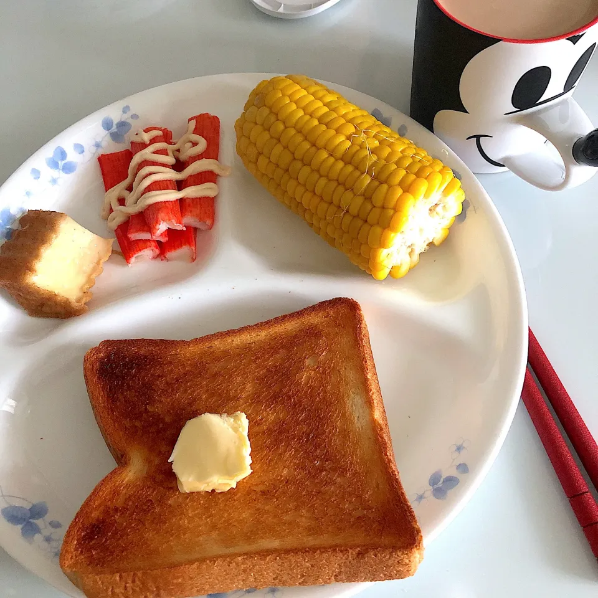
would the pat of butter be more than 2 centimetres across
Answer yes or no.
Yes
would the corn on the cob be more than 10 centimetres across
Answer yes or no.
No
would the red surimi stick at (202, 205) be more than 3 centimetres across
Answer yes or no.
No
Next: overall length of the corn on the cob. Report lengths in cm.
Approx. 10.4 centimetres
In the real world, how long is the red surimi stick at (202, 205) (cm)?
Approx. 5.4 centimetres
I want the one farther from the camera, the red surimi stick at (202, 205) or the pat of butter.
The red surimi stick
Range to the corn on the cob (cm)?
Approx. 36.0 centimetres
